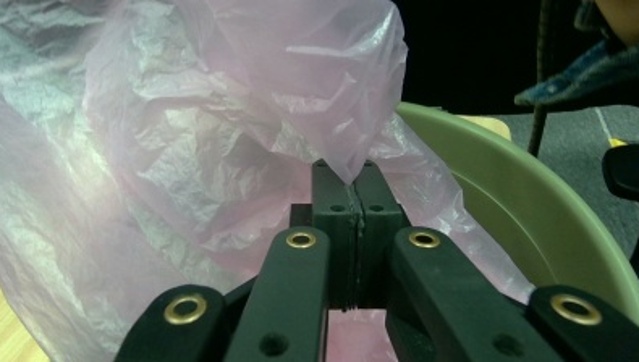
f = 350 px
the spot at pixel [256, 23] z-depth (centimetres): 11
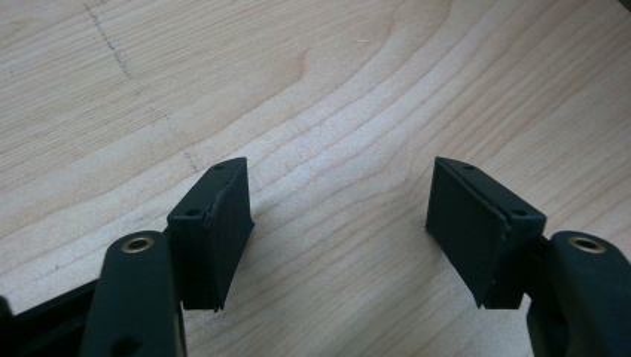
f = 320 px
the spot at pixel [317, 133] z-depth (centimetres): 12
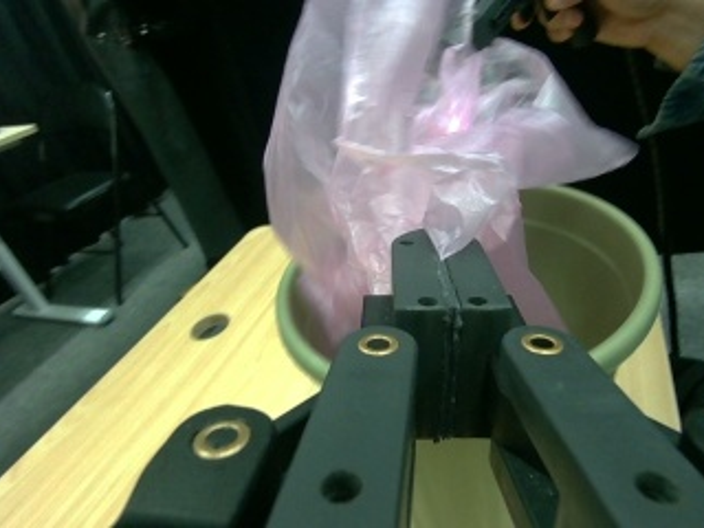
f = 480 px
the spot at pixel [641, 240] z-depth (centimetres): 25
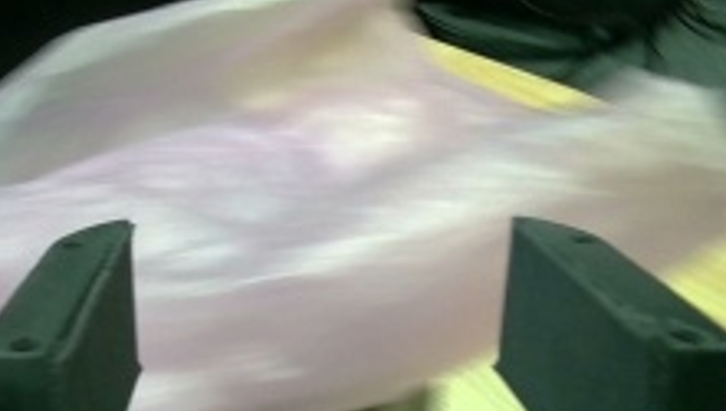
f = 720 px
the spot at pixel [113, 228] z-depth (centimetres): 10
